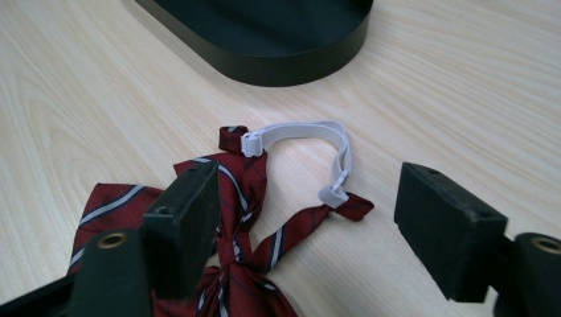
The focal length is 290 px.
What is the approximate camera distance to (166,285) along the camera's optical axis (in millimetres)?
70

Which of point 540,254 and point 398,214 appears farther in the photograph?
point 398,214

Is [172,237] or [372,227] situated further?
[372,227]

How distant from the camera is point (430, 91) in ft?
0.687

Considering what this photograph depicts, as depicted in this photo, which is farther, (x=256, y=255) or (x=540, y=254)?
(x=256, y=255)

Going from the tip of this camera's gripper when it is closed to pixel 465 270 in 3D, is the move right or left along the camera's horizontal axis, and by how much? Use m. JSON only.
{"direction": "right", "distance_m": 0.037}

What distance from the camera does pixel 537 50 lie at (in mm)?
222

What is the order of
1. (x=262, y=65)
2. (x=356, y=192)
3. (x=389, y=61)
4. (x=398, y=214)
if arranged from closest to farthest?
(x=398, y=214), (x=356, y=192), (x=262, y=65), (x=389, y=61)

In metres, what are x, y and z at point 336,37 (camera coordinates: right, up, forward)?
(0.048, 0.102, 0.240)

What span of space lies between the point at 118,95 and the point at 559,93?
328mm

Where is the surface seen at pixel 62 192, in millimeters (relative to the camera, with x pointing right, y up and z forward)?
(-144, -22, 189)

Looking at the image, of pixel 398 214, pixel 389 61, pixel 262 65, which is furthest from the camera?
pixel 389 61

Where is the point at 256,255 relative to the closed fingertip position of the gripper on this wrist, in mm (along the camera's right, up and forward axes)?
(-21, -42, 36)

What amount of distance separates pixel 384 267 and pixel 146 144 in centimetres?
17.3

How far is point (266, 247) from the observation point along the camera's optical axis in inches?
5.93

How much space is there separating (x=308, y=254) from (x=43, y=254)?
0.157 metres

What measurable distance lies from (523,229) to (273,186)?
0.463 ft

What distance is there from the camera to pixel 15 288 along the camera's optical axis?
16.0cm

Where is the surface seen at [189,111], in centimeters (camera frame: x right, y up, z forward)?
(-6.8, 3.6, 21.7)

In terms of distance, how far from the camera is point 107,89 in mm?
236

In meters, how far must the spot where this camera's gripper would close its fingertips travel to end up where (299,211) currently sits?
0.055

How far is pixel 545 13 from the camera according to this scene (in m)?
0.243

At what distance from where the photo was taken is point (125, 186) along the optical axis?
0.179 meters

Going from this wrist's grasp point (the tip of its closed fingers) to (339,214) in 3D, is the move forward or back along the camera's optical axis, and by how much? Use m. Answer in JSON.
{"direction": "forward", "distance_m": 0.046}

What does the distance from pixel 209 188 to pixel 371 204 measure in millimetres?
98

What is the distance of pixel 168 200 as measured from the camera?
7.4cm

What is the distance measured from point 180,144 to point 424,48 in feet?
0.678
